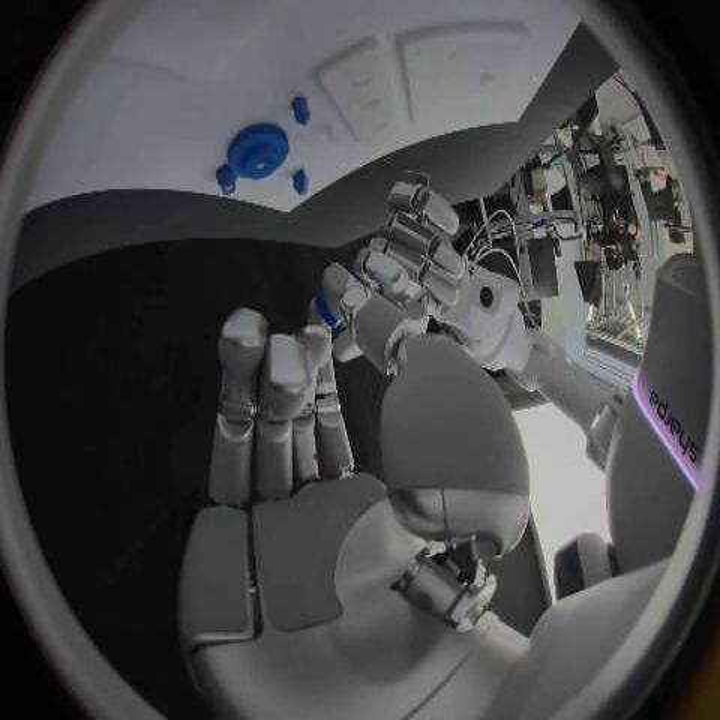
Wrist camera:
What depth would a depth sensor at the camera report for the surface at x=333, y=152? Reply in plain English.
Close to 19.7 centimetres.
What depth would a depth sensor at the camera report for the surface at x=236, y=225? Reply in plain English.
Close to 27.9 centimetres.
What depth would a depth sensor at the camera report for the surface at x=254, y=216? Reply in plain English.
Close to 28.1 centimetres.
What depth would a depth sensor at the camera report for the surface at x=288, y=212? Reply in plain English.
Close to 32.0 centimetres.
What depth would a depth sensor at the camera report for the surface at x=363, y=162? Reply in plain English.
Close to 23.8 centimetres.
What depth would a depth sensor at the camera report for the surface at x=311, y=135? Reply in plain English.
Close to 15.8 centimetres.
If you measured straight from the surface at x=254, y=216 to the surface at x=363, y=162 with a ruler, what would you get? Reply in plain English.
That's roughly 18.8 centimetres.
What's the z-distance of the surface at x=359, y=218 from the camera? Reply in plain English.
49.4 centimetres or so.
